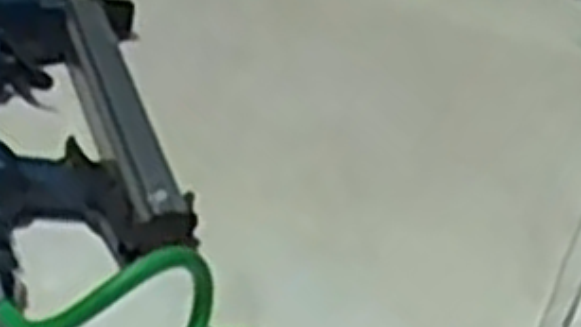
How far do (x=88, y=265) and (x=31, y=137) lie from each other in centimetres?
11.3

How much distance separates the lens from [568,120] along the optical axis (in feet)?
2.36

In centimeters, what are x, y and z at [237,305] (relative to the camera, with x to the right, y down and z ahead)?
(-2.2, 5.8, 57.2)

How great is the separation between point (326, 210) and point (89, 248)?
0.373 ft

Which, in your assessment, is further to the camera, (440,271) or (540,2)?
(540,2)

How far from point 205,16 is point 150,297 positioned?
0.24 m

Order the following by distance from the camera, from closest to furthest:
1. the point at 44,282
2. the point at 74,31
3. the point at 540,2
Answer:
1. the point at 44,282
2. the point at 74,31
3. the point at 540,2

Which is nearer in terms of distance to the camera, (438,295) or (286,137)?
(438,295)

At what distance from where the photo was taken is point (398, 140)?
677 millimetres

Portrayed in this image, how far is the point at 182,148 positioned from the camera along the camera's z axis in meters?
0.63

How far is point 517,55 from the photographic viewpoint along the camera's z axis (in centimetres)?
74.8

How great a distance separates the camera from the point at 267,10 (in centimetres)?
74.6

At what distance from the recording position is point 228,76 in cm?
69.5

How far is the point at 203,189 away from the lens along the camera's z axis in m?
0.62

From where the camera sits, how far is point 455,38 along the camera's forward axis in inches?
29.57

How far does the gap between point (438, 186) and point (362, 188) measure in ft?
0.12

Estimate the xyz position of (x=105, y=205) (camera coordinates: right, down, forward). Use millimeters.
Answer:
(-77, 17, 577)

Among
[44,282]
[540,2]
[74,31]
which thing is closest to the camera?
[44,282]

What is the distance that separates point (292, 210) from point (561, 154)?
14.8cm

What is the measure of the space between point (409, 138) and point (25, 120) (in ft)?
0.60

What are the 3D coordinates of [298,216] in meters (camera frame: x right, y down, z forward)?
(0.003, 0.023, 0.621)

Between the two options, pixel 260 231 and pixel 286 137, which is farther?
pixel 286 137

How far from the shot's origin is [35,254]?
1.858ft
